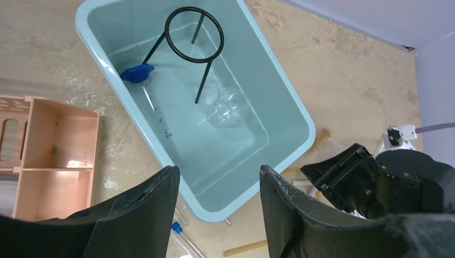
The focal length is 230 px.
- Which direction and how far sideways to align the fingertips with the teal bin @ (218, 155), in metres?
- 0.015 metres to the left
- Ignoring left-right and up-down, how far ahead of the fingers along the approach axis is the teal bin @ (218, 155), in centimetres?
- 17.5 centimetres
